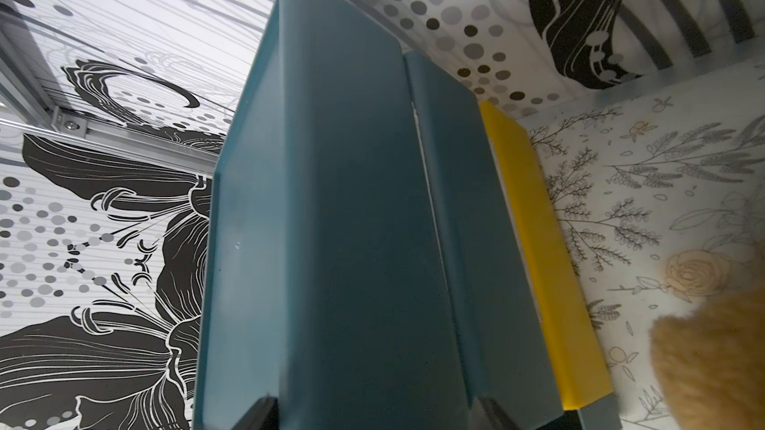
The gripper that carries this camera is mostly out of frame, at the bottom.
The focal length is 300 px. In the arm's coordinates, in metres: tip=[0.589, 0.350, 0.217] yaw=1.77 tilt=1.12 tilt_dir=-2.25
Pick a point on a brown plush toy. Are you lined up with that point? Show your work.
Brown plush toy: at (729, 355)
Spot straight below the gripper: (377, 413)
Gap right in the image ≈ 0.073 m
Gap up in the image ≈ 0.017 m
Image right, in the arm's axes = (cos(yaw), sin(yaw)) = (cos(1.77), sin(1.77)) = (-0.198, 0.980)
Image up, in the arm's axes = (-sin(yaw), cos(yaw)) = (-0.980, -0.198)
Move = gap right · image right + gap up · image up = 0.073 · (-0.198, 0.980) + 0.017 · (-0.980, -0.198) = (-0.031, 0.068) m
New position = tip + move = (0.589, 0.350) + (-0.031, 0.068) = (0.558, 0.418) m
Length of the move = √((-0.031)² + 0.068²) = 0.075 m
Lined up (within 0.02 m)? 0.075 ≥ 0.02, so no
